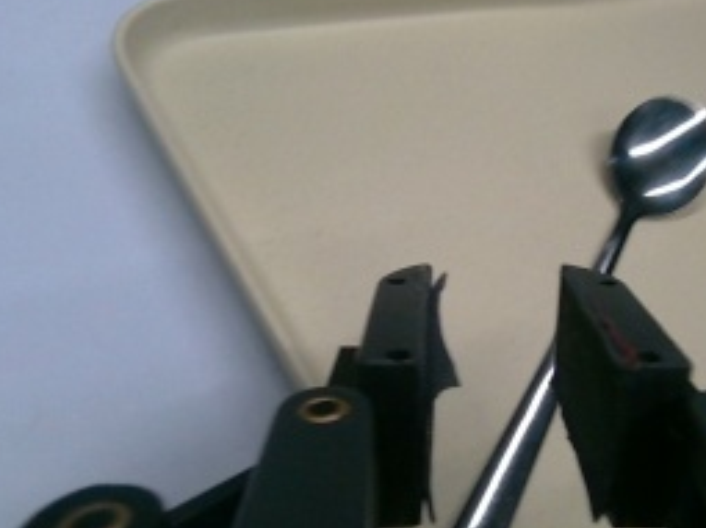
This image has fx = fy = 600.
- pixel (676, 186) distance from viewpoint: 19.1 centimetres
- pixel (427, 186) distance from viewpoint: 18.3 centimetres
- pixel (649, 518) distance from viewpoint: 7.1 centimetres
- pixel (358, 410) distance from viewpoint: 7.0 centimetres
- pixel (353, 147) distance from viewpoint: 18.7 centimetres
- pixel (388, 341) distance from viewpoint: 7.9 centimetres
